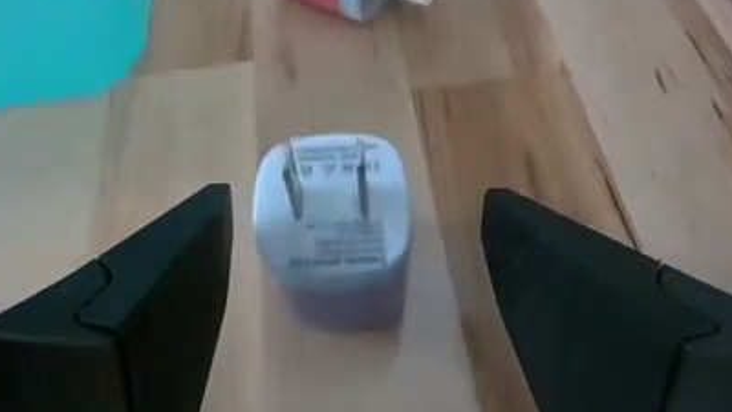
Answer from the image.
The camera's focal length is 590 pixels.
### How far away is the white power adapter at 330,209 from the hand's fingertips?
0.7 centimeters from the fingertips.

